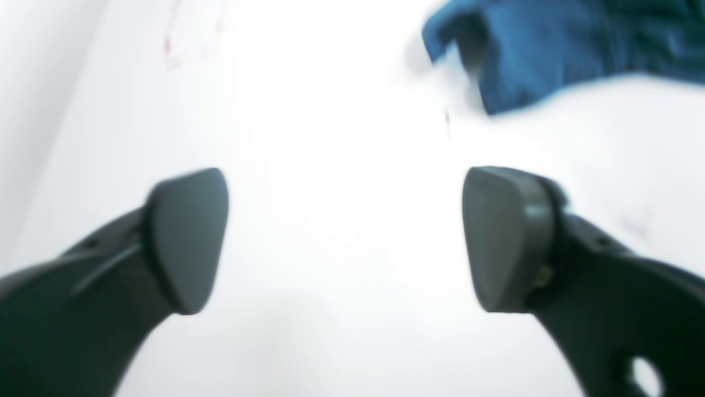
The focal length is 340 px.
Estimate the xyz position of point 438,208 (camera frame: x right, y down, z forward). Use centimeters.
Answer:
(5.5, 0.7, 22.1)

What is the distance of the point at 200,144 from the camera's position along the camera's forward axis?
1.044 ft

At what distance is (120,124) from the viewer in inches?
14.72

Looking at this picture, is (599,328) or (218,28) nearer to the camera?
(599,328)

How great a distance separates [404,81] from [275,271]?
174 millimetres

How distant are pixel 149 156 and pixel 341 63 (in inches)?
8.13

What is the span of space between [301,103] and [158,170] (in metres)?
0.152

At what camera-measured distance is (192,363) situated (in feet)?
0.771

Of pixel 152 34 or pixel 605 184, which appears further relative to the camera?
pixel 152 34

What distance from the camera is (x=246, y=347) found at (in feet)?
0.739

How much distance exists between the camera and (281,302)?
0.230 metres

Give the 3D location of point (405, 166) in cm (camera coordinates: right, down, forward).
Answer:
(3.7, -2.2, 24.1)

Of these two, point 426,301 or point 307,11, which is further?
point 307,11

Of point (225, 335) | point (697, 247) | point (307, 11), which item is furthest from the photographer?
point (307, 11)

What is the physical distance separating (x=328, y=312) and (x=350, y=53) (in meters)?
0.215

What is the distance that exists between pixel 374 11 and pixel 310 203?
0.186 meters

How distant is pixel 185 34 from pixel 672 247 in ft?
1.555

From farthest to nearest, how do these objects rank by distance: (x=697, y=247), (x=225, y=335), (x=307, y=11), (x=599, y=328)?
(x=307, y=11) → (x=225, y=335) → (x=697, y=247) → (x=599, y=328)

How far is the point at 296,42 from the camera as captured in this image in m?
0.328

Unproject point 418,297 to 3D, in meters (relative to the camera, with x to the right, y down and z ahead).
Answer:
(0.039, 0.060, 0.203)

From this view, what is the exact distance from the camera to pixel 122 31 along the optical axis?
0.458m

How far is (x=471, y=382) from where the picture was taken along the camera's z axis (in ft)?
0.571

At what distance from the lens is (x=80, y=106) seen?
0.419 m
